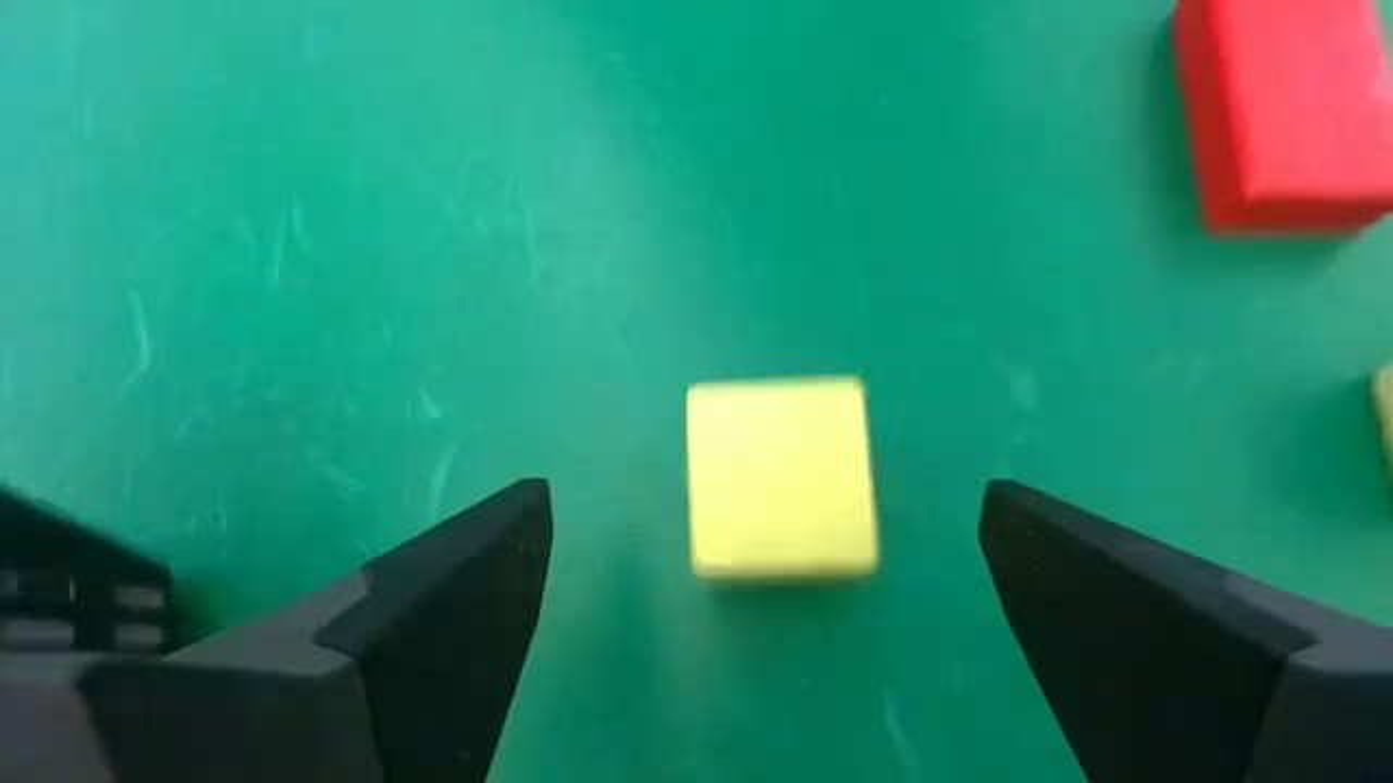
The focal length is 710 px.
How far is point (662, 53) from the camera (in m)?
0.191
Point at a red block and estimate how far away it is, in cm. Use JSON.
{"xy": [1285, 66], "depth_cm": 15.1}
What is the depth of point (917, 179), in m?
0.175
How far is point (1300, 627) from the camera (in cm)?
6.2
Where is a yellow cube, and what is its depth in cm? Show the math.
Pixel: (780, 496)
Edges: (782, 381), (782, 577)
Size in pixels = 577 - 381 = 196 px
Actual size ≈ 3.6 cm
Distance = focal length · actual size / size in pixels = 710 · 3.6 / 196 = 13.0 cm
